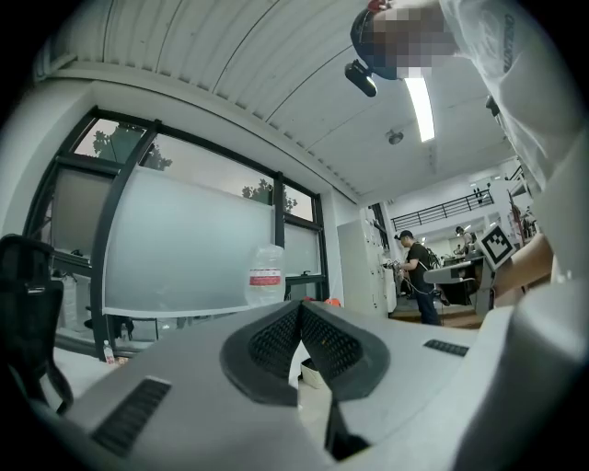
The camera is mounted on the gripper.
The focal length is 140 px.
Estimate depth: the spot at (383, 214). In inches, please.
about 270.6 in

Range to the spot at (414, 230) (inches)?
about 238.8 in

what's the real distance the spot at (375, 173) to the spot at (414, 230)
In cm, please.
about 602.8 cm

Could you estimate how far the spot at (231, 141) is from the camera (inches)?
about 55.2 in

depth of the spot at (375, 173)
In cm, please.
about 238.5 cm

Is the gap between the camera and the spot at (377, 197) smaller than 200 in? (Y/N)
Y

